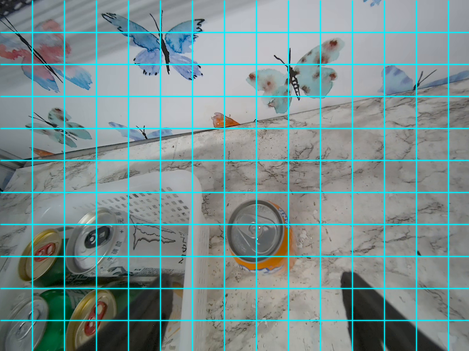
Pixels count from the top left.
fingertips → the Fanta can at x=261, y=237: 0.080 m
